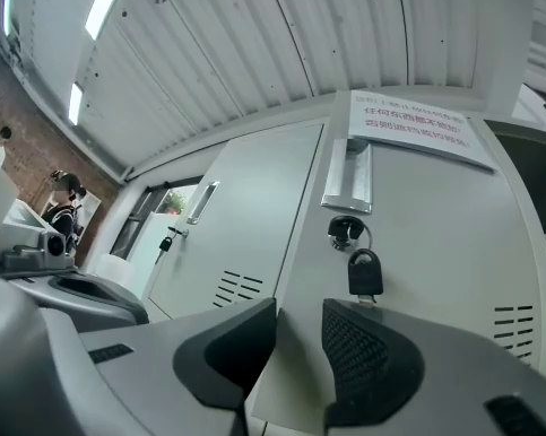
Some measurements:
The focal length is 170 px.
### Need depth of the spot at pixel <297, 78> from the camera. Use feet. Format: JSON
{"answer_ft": 3.5}

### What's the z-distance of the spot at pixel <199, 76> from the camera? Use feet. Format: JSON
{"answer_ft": 4.1}

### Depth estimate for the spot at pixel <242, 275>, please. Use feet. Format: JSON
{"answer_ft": 0.7}

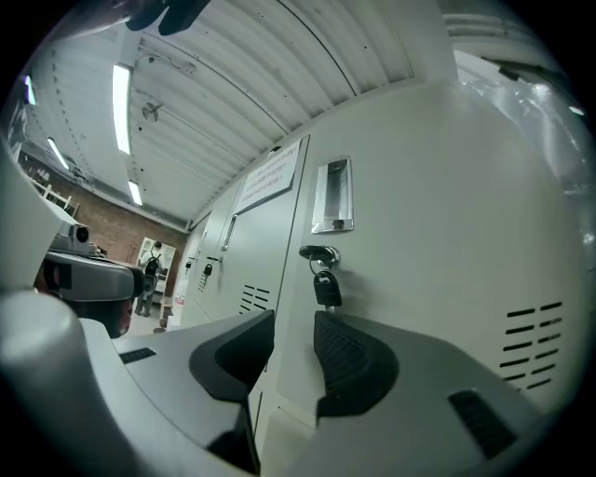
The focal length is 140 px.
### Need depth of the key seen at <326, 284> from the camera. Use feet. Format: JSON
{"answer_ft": 0.4}

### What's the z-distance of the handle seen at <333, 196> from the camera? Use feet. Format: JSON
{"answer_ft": 0.5}

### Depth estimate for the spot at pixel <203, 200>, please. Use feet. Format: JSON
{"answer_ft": 8.7}

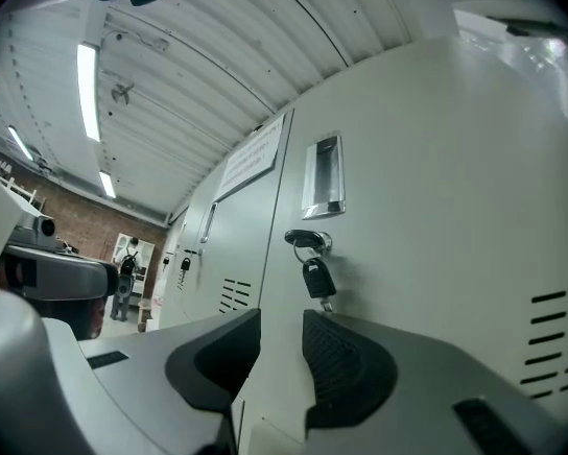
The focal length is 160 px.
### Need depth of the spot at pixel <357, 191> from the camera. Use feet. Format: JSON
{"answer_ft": 0.4}

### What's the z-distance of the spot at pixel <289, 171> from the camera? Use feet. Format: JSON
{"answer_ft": 0.6}

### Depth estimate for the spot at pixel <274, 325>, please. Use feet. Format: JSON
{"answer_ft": 0.4}

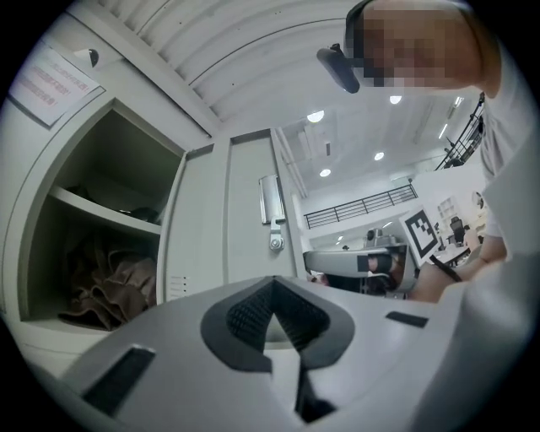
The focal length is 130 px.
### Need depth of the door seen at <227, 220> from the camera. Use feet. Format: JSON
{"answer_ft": 0.7}

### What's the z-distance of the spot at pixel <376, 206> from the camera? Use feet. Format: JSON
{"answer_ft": 15.2}

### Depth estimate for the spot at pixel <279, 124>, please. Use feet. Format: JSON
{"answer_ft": 3.2}

